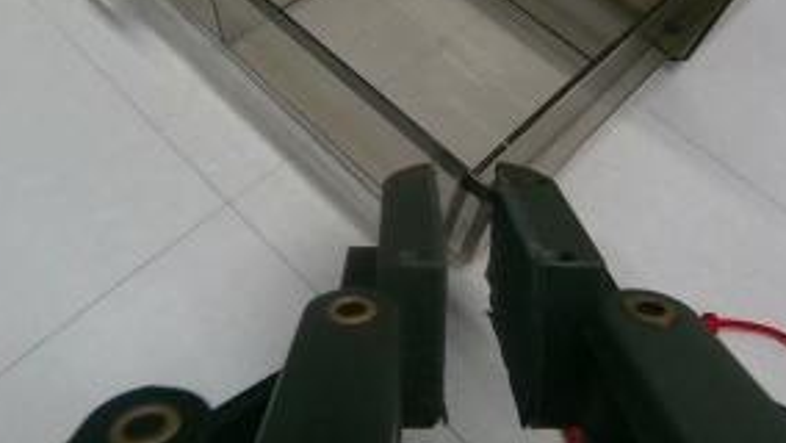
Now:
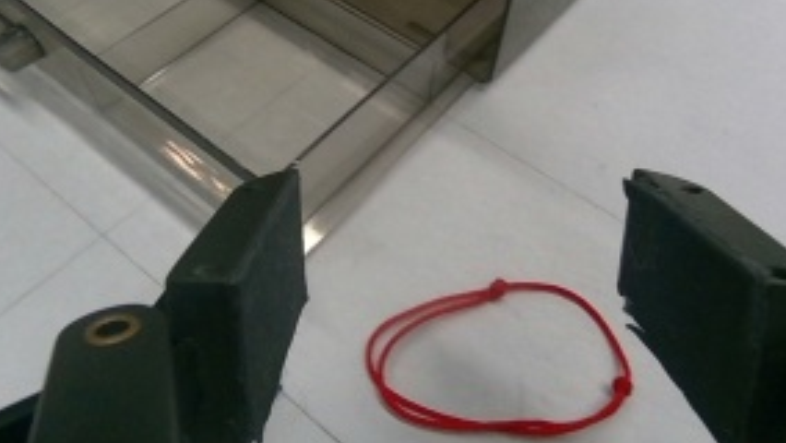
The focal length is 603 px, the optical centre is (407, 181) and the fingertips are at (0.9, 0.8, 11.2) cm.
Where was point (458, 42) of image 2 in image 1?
[669, 9]
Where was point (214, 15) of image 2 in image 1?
out of view
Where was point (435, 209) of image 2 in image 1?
[625, 214]
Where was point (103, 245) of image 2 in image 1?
[229, 215]
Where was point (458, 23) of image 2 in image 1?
out of view
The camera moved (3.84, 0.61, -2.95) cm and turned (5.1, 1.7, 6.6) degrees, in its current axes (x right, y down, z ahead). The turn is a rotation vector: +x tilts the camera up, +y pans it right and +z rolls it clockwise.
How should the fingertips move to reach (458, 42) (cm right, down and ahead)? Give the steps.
In image 1: (669, 9)
Lens distortion: small
With the camera's turn undone = (669, 9) rotated by (-5.1, -1.7, -6.6) degrees = (625, 41)
Parallax in x = 625 - 458 = 167 px
Pixels from centre = 625 - 407 = 218 px
Depth = (focal length · move right - pixels from centre · move ahead) / parallax = (603 · 3.84 - 218 · (-2.95)) / 167 = (2315.52 - (-643.1)) / 167 = 2958.62 / 167 = 17.7 cm
Right of the camera = (x - centre x) · depth / focal length = (458 - 407) · 17.7 / 603 = 1.5 cm
Down from the camera = (y - centre y) · depth / focal length = (42 - 181) · 17.7 / 603 = -4.1 cm
From the fingertips = (right, down, depth) - fingertips = (1.5, -4.1, 17.7) - (0.9, 0.8, 11.2) = (0.6, -4.9, 6.5) cm
Between the fingers? no
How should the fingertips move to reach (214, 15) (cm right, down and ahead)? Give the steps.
In image 1: out of view, so can't triangulate
Depth by eye ≈ 20.5 cm
Right of the camera = (x - centre x) · depth / focal length = (214 - 407) · 20.5 / 603 = -6.6 cm
Down from the camera = (y - centre y) · depth / focal length = (15 - 181) · 20.5 / 603 = -5.6 cm
From the fingertips = (right, down, depth) - fingertips = (-6.6, -5.6, 20.5) - (0.9, 0.8, 11.2) = (-7.5, -6.4, 9.3) cm
Between the fingers? no
